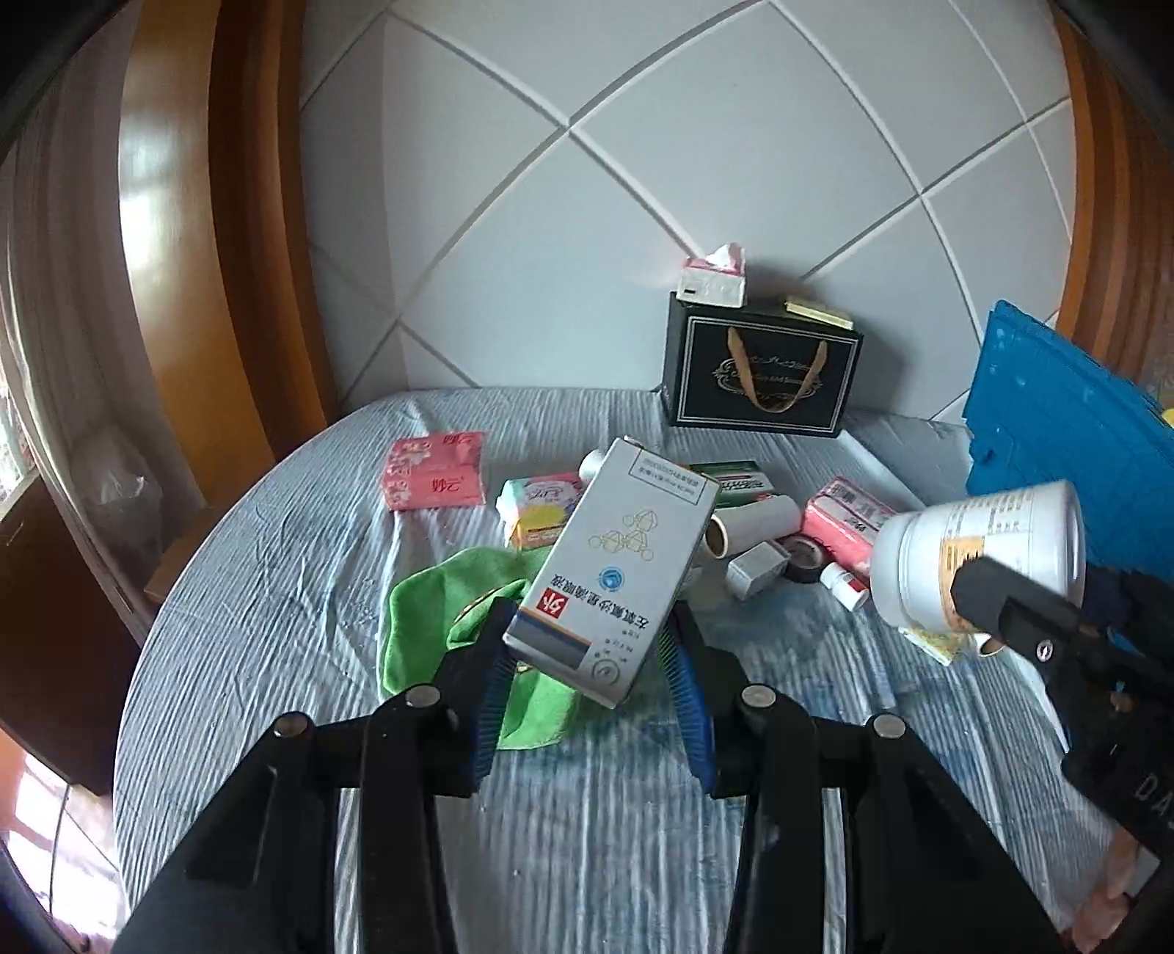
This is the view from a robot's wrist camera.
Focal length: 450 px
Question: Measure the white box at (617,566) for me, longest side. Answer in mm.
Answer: about 59 mm

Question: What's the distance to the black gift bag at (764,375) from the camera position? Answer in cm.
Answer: about 57.5 cm

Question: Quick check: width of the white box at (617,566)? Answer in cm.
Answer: about 3.0 cm

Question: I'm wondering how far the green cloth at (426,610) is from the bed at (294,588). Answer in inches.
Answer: about 6.5 in

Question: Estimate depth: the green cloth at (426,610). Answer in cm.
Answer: about 36.3 cm

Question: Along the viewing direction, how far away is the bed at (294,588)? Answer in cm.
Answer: about 38.8 cm

